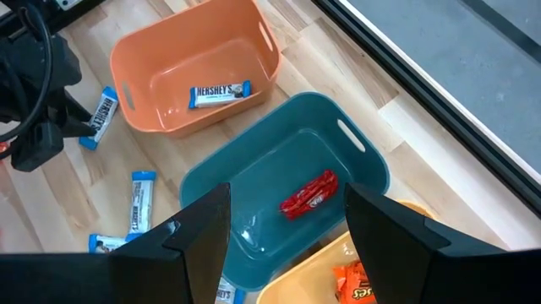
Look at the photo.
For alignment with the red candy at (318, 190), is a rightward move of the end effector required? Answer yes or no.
yes

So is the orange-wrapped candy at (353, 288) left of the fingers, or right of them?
Right, judging by the image.

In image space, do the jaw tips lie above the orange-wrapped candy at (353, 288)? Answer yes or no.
Yes.

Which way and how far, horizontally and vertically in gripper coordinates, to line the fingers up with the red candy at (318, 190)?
You'd move 5.0 centimeters right and 11.1 centimeters down.

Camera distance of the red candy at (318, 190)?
That's 34.3 centimeters.

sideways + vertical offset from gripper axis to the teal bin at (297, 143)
Move 2.8 centimeters right and 6.7 centimeters down.

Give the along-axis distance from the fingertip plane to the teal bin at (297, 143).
Around 26.0 centimeters forward.

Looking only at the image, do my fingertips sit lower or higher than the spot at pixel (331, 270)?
The fingertips are higher in the image.

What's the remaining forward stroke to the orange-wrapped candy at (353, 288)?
The orange-wrapped candy at (353, 288): 13.4 centimeters.

